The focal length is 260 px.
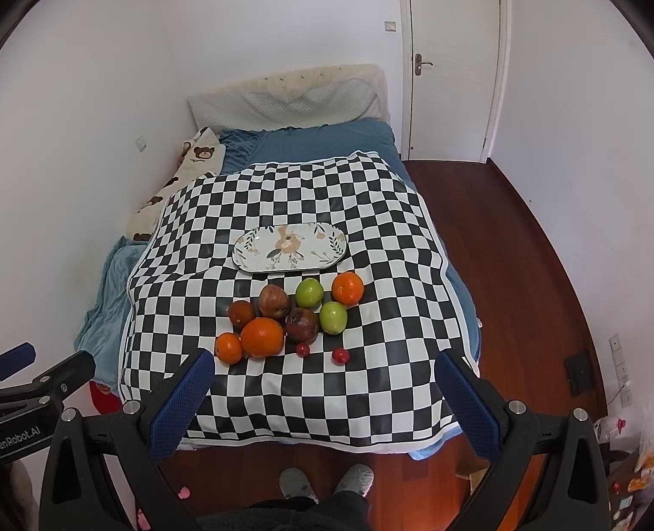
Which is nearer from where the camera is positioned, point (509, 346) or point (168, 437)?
point (168, 437)

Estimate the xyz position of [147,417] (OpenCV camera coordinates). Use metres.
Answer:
(-0.060, 0.050, 0.062)

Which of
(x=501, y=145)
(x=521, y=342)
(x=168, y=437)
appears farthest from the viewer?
(x=501, y=145)

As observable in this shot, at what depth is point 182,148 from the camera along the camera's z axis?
1.60m

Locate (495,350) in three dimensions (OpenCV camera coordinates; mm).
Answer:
(882, 433, 1123)

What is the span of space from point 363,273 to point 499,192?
207.6 cm

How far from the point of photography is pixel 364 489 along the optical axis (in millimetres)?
808

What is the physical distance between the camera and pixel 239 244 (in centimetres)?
64.7

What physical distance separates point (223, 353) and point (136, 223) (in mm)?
1103

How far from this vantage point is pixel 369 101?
1.63 meters

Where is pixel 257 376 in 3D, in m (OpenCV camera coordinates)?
(-0.134, 0.211, 0.460)

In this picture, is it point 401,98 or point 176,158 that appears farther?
point 401,98

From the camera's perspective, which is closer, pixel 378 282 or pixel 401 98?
pixel 378 282

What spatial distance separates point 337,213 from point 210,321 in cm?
42.8

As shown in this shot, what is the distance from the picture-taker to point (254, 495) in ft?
2.74

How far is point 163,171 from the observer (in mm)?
1390

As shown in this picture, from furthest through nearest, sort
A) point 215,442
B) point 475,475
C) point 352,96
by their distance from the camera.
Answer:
point 352,96 > point 475,475 > point 215,442

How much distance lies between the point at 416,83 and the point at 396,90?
0.17 meters

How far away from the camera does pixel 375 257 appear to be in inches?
22.55

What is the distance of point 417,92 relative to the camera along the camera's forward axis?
1.65 m

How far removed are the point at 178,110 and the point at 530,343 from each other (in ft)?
9.03

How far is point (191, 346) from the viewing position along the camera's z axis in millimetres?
497

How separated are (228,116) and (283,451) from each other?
7.271ft
